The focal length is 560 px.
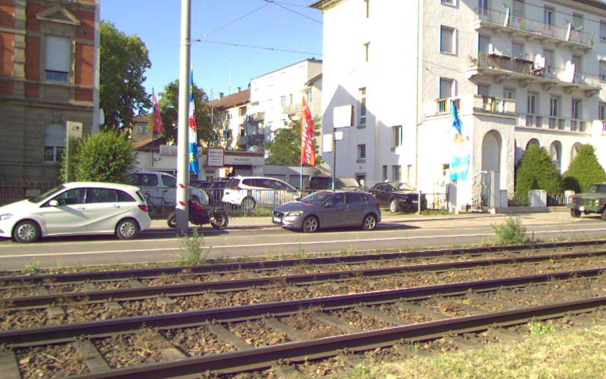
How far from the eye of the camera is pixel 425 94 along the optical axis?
37.3m

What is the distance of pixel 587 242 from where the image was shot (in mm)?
14533

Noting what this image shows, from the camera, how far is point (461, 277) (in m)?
8.09

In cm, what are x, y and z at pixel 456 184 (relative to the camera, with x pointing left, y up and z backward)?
(-946, 27, -3468)

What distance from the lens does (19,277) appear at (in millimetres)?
7723

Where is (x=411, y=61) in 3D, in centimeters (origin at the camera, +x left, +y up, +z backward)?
(-728, 831, -3755)

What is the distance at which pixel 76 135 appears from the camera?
68.4 ft

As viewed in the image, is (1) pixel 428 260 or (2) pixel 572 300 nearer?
(2) pixel 572 300

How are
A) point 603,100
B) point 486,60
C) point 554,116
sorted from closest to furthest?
point 486,60
point 554,116
point 603,100

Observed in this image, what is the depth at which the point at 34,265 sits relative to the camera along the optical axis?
29.5 feet

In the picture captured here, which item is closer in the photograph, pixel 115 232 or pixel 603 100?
pixel 115 232

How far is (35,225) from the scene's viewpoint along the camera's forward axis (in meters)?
15.1

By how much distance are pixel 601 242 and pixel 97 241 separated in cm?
1324

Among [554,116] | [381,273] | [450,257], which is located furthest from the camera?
[554,116]

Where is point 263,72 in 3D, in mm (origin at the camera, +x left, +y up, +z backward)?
(5219, 14802, -72268)

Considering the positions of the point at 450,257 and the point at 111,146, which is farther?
the point at 111,146

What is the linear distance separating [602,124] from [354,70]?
2281 cm

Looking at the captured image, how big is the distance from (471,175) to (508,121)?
476 cm

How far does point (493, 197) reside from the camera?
3207cm

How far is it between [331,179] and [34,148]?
13.6 meters

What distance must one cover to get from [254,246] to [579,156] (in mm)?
32863

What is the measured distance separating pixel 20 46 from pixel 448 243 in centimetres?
2058

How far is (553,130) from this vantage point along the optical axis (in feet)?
146
